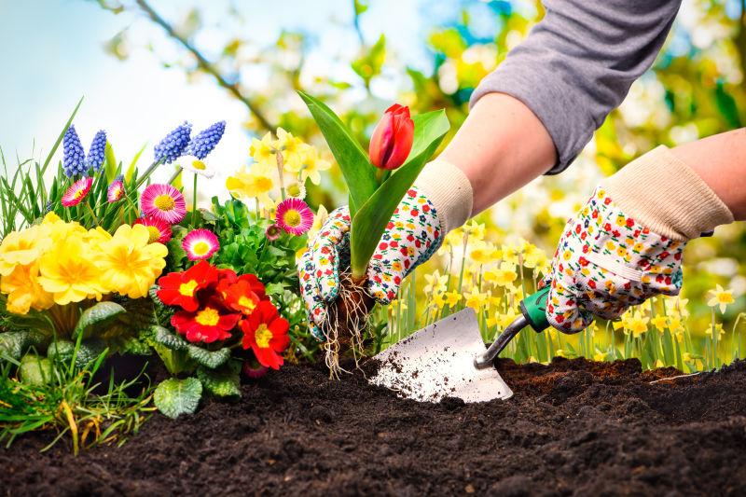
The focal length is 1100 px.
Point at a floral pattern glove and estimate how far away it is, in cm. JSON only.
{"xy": [383, 265], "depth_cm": 90.3}
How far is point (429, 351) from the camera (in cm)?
94.9
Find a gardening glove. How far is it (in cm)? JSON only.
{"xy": [630, 240], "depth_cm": 83.7}
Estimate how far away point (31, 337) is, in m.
0.817
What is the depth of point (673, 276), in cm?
85.2
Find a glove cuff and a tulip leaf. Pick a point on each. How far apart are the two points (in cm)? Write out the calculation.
Glove cuff: at (667, 196), depth ≈ 82.1 cm
Tulip leaf: at (394, 190), depth ≈ 81.6 cm
Difference in the image plane ≈ 20.4 cm
Depth difference = 82.1 - 81.6 = 0.5 cm
Straight-line distance = √(difference in the image plane² + depth difference²) = √(20.4² + 0.5²) = 20.4 cm
